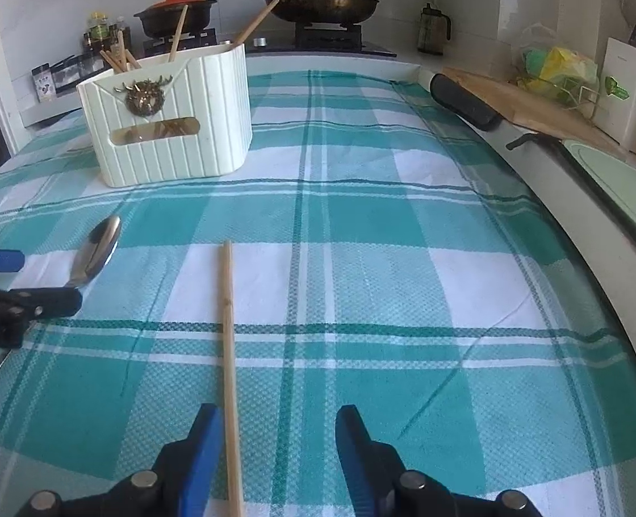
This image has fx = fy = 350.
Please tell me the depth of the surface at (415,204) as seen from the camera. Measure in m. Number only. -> 0.299
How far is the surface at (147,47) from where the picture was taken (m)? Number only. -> 0.817
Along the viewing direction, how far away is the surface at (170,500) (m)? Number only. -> 0.060
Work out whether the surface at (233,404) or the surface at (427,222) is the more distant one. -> surface at (427,222)
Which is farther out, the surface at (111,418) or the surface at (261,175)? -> surface at (261,175)
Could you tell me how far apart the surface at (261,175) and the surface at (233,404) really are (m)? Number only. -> 0.234
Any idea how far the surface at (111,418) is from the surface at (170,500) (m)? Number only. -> 0.110
